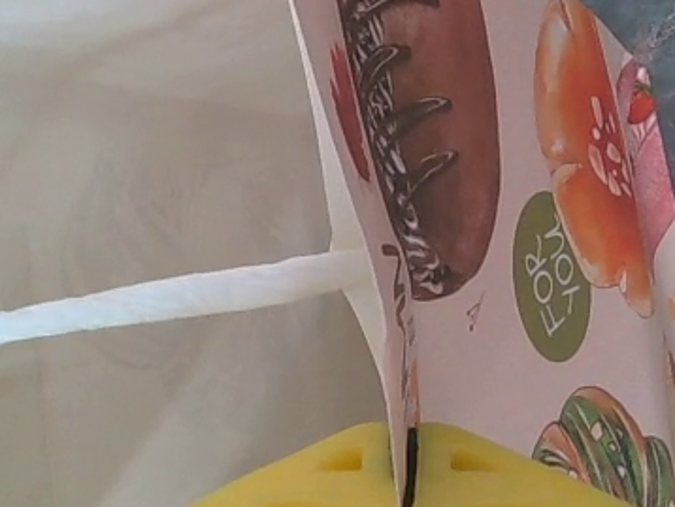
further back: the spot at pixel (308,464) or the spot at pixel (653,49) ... The spot at pixel (653,49).
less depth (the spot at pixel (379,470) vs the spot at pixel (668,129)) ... The spot at pixel (379,470).
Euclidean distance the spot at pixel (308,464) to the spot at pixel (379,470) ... 8 millimetres.
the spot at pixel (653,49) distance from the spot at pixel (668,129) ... 34 millimetres.
